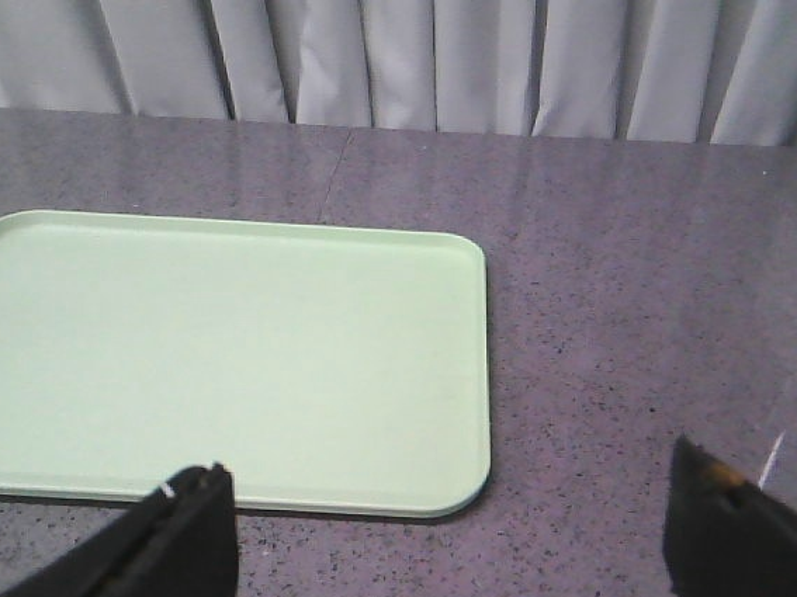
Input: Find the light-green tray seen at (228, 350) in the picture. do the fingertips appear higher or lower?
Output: lower
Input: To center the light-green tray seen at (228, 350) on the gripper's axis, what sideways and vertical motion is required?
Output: left by 13.3 cm / down by 9.9 cm
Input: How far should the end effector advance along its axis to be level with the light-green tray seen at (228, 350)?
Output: 30.1 cm
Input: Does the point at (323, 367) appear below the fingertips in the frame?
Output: no
